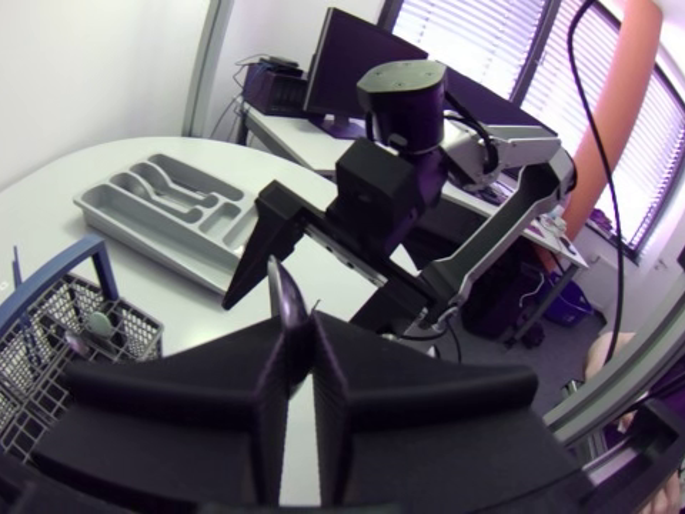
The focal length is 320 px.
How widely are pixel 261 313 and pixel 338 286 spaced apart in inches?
6.94

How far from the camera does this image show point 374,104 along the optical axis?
209 mm

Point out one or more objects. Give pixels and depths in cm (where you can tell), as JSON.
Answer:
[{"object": "grey drawer organizer", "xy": [179, 202], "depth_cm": 62.9}, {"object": "spoon", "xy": [281, 290]}]

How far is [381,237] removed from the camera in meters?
0.21

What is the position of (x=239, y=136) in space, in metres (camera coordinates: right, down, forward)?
(-0.518, -0.614, 1.503)

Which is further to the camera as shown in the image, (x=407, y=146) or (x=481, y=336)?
(x=481, y=336)

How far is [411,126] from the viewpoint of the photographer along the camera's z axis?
8.52 inches

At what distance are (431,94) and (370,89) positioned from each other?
4.4 centimetres

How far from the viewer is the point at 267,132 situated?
1.21 meters

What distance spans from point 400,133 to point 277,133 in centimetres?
107.3

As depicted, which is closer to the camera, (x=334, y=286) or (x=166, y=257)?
(x=166, y=257)

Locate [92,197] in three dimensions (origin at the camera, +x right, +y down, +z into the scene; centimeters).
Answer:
(-47.8, -10.7, 47.8)

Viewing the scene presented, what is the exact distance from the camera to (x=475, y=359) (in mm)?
1639

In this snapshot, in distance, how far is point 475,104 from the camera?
1533mm

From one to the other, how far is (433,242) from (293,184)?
1803mm

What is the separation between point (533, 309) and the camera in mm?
1847

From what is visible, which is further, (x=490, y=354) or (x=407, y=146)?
(x=490, y=354)

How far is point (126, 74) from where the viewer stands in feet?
2.34
